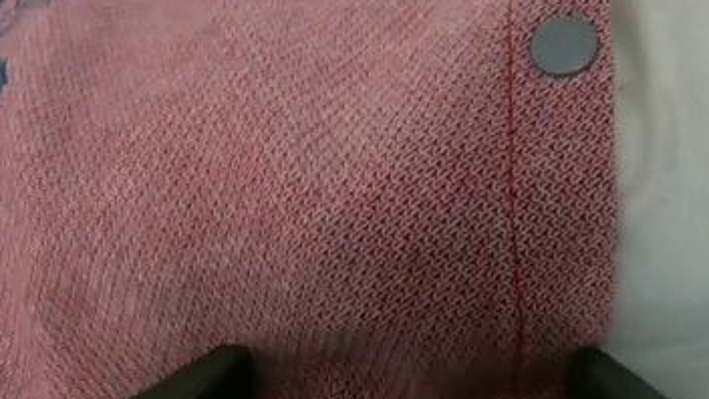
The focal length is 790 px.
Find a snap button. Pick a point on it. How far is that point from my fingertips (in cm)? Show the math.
Where the fingertips would meet: pixel (407, 363), depth ≈ 14.9 cm
Snap button: pixel (564, 43), depth ≈ 14.0 cm
Ahead = object depth − fingertip depth = 14.0 − 14.9 = -0.9 cm
Right of the fingertips ≈ 2.8 cm
Down from the fingertips ≈ -5.8 cm
Straight-line distance = √(ahead² + right² + down²) = √((-0.9)² + 2.8² + (-5.8)²) = 6.5 cm
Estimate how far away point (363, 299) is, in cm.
13.9
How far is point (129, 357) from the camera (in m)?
0.146
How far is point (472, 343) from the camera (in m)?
0.140
